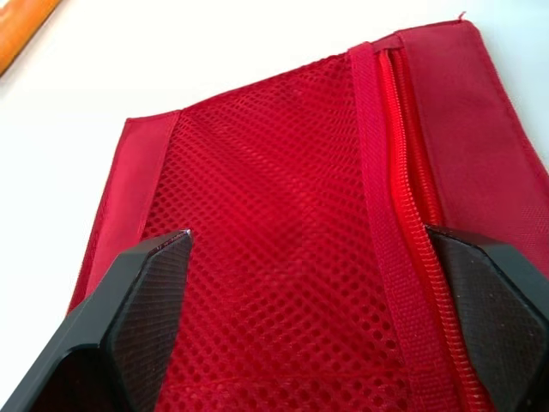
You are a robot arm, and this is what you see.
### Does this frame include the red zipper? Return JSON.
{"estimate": true}

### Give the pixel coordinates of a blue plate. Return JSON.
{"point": null}

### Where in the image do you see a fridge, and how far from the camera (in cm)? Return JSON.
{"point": null, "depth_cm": null}

